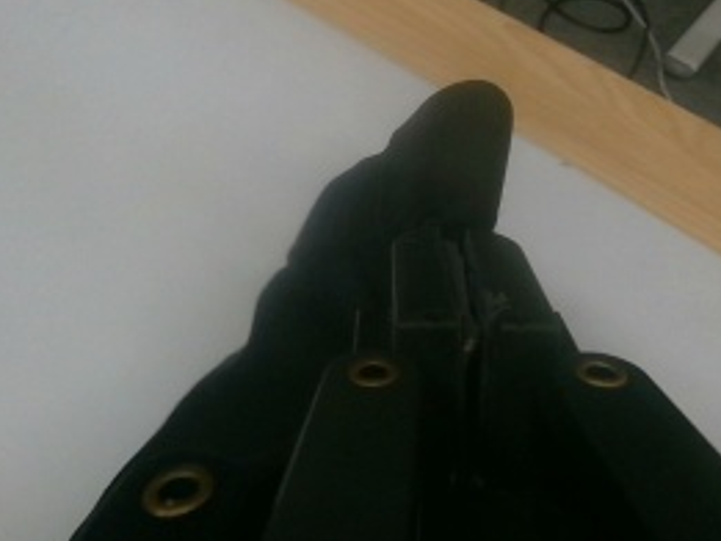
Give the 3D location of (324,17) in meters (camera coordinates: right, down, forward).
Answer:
(-0.020, -0.143, 0.336)

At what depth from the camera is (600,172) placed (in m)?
0.295

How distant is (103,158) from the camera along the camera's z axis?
258 millimetres

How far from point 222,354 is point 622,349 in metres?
0.148

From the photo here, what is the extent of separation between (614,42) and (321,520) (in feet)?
4.631

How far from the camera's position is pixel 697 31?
1233 mm

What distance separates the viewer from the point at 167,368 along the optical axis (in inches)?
8.29

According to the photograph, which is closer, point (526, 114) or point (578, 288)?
point (578, 288)

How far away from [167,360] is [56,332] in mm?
42

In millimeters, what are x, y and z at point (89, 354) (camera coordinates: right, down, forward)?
(-93, 29, 214)

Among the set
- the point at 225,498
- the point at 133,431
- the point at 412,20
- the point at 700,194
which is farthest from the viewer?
the point at 412,20

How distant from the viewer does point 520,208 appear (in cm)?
25.5

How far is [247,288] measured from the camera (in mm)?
226

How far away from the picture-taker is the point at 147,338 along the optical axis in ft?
0.708

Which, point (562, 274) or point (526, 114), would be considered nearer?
point (562, 274)

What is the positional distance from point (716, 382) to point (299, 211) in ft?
0.570

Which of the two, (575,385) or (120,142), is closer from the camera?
(575,385)

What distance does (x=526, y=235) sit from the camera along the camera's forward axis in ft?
0.814

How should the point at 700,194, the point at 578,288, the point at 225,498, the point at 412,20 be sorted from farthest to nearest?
the point at 412,20 → the point at 700,194 → the point at 578,288 → the point at 225,498

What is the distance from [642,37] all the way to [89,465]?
1390 millimetres

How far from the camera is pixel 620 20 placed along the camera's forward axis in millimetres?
1278

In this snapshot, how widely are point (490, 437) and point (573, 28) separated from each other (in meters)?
1.383

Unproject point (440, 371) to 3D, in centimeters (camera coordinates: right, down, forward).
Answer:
(1.1, 1.3, 8.0)
